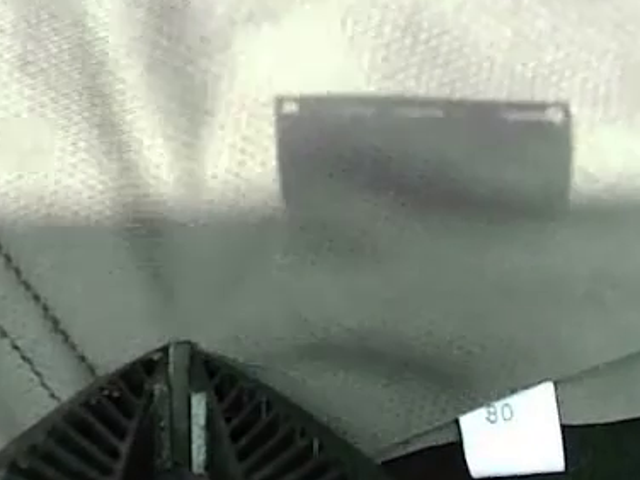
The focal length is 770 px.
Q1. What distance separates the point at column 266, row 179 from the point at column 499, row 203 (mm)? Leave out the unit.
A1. 39

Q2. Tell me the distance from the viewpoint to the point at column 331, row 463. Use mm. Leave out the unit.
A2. 100

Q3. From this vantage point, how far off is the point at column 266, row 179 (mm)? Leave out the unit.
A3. 127

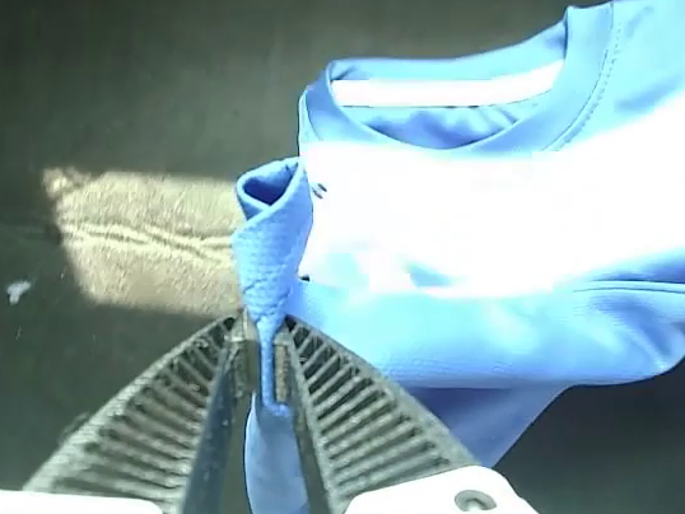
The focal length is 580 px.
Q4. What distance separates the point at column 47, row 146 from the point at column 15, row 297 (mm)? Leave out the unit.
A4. 87

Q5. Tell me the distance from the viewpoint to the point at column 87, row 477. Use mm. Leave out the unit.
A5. 81

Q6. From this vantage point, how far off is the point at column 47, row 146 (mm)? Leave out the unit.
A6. 325

